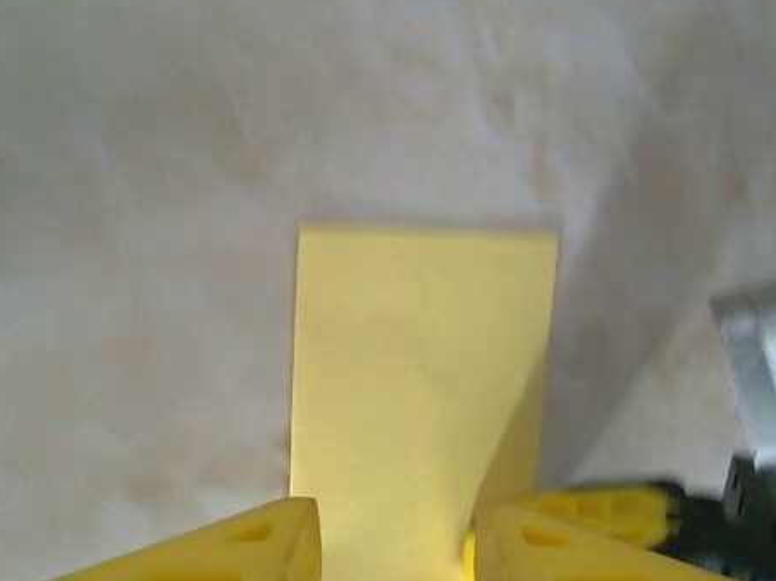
Measured along the approach axis, the fingertips are short of the yellow paper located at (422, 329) by four inches.
